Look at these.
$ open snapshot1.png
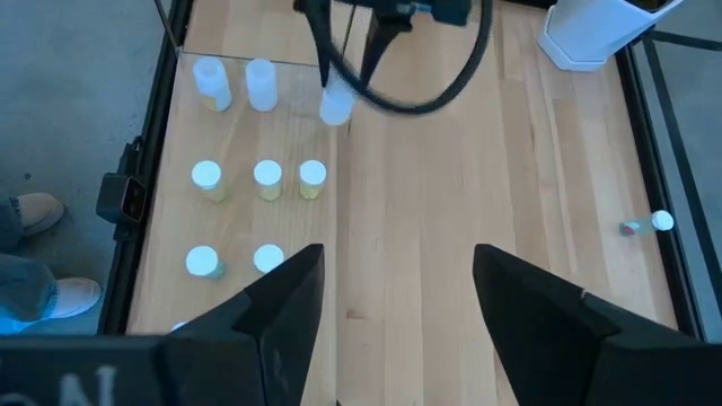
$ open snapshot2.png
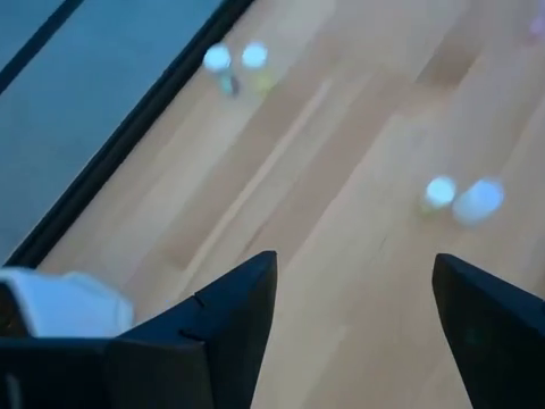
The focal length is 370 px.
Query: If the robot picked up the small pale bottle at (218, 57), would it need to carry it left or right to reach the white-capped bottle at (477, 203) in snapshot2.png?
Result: right
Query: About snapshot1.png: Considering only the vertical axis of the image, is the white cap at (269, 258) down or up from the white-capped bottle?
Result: down
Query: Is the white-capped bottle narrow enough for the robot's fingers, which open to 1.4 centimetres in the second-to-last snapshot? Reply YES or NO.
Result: NO
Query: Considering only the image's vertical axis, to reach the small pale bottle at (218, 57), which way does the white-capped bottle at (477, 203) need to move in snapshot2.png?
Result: up
